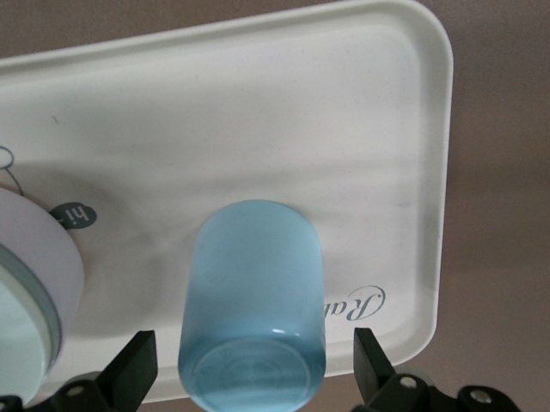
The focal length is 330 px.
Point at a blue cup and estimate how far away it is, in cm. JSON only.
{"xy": [253, 300], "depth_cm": 12.3}
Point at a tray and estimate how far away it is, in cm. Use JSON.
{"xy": [412, 130], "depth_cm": 16.8}
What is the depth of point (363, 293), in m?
0.211
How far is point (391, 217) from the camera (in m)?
0.189
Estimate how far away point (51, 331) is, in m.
0.144
